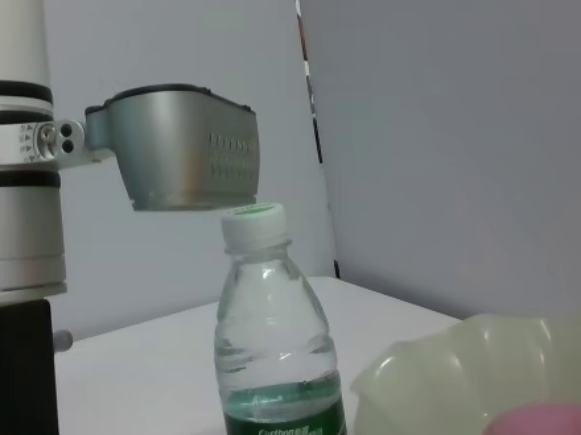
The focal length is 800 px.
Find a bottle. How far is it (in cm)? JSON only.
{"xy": [273, 346], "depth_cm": 37.1}
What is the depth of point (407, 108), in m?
0.736
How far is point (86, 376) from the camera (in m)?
0.708
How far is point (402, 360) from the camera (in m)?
0.499
